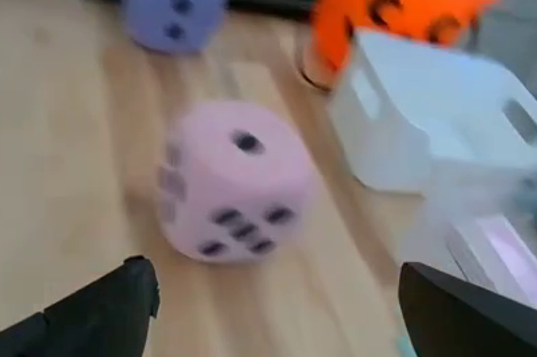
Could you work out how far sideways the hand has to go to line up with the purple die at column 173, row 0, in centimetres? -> left by 6.7 centimetres
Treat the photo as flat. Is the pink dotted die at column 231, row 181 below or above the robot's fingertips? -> above
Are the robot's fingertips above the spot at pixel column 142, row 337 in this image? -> yes
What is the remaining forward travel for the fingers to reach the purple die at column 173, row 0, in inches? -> 12.9 inches
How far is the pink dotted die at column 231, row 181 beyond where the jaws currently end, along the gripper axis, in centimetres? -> 13.2 centimetres
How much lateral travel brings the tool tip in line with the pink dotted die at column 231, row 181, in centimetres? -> left by 1.4 centimetres
